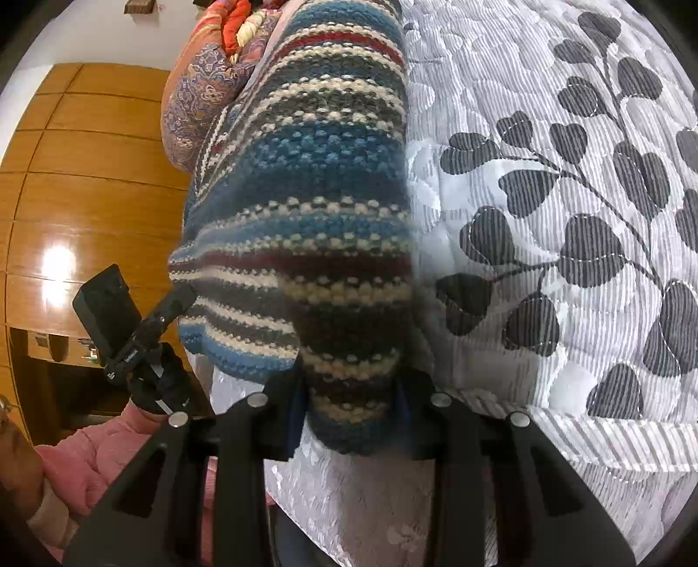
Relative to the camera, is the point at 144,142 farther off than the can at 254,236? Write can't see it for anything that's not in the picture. can't see it
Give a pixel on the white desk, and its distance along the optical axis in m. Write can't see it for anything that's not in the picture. can't see it
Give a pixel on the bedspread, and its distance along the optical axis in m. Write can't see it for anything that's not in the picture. 545,175, 0.066 m
